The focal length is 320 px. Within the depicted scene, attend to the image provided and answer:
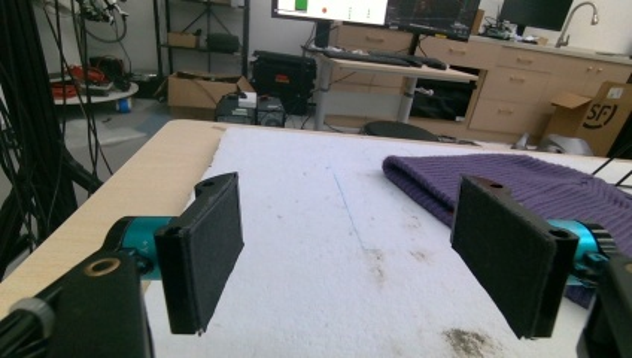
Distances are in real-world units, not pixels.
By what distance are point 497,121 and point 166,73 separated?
9.659 ft

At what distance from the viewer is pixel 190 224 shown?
71mm

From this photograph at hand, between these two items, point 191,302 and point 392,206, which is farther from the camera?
point 392,206

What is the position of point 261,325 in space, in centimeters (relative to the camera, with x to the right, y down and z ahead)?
(-2.8, 7.8, 16.9)

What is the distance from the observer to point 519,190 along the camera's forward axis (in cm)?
32.6

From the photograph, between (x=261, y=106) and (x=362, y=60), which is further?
(x=261, y=106)

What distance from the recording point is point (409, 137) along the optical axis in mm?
1260

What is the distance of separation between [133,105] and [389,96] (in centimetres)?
202.0

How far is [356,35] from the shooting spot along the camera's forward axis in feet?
7.976

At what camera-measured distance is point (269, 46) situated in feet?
9.564

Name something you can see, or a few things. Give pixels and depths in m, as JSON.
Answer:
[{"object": "purple knit beanie", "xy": [522, 185], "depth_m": 0.338}]

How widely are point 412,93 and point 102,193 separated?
195.2cm

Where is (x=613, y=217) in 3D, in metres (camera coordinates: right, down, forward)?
(0.282, 0.037, 0.302)

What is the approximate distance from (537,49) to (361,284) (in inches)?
121.75

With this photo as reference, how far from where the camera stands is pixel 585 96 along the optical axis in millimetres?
2721

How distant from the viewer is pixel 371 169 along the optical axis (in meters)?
0.376

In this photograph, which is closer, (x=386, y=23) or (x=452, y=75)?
(x=452, y=75)

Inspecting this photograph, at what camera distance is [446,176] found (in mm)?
335
